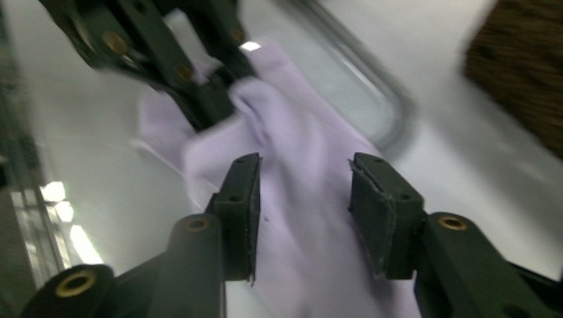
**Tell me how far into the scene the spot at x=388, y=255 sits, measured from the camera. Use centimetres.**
approx. 7.0 cm

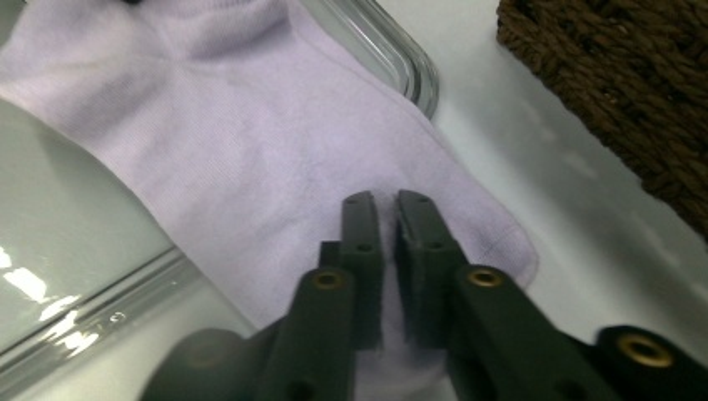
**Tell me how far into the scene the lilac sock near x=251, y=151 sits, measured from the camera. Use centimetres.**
approx. 10.5 cm

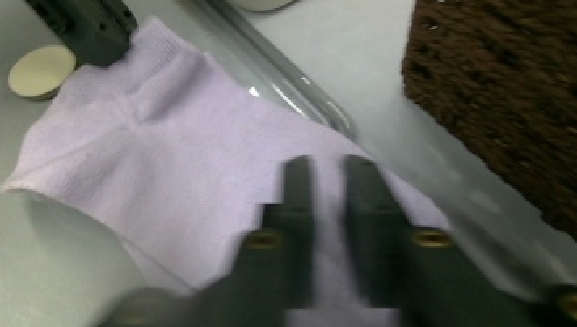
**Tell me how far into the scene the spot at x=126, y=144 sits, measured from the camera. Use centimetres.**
approx. 13.5 cm

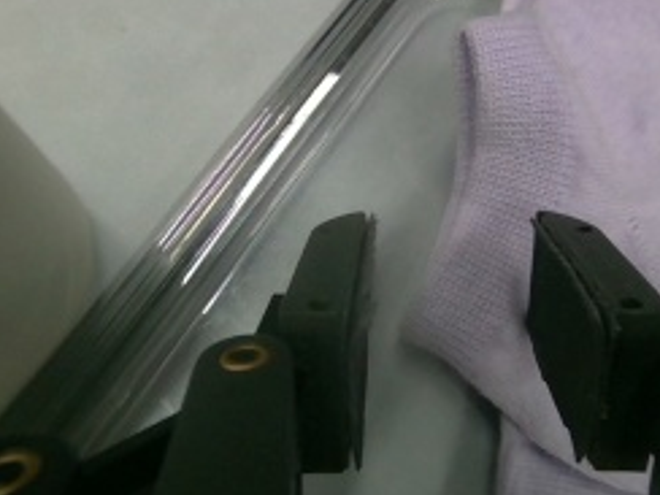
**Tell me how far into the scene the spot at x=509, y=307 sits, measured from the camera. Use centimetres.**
approx. 9.5 cm

